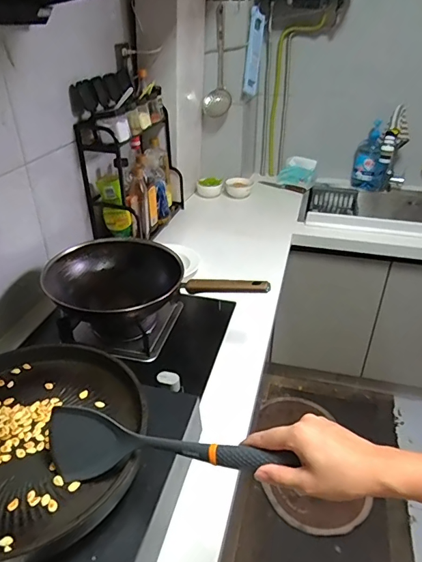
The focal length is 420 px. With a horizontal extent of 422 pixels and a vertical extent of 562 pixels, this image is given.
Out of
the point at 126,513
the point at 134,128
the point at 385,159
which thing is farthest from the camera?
the point at 385,159

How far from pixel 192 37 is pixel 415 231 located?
0.96 meters

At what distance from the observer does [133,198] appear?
1.26 metres

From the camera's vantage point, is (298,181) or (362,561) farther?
(298,181)

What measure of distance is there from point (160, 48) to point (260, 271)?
2.458ft

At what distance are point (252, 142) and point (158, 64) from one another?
58.3 centimetres

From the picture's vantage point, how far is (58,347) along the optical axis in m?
0.72

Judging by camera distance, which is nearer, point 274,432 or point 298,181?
point 274,432

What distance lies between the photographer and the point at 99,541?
1.700ft

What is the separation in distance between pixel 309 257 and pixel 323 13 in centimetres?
83.5

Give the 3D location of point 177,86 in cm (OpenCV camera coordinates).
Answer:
(-11.2, -64.3, 138.3)

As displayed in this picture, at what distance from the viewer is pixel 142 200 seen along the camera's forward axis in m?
1.28

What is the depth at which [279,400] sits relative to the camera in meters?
1.80

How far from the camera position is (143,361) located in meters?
0.90

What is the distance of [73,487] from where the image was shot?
52.7 centimetres

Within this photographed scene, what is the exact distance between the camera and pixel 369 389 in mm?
1755

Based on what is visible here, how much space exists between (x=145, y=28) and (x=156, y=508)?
128.1 centimetres

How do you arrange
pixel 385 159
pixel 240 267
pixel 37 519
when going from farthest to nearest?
pixel 385 159
pixel 240 267
pixel 37 519

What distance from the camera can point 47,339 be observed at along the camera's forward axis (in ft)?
3.04

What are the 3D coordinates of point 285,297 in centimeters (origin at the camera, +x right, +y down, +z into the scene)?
(29.9, 6.4, 166.9)

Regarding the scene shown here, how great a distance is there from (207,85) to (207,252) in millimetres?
618

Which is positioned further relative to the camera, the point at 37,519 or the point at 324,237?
the point at 324,237

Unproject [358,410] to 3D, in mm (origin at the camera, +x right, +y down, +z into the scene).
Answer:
(628, 555, 1783)
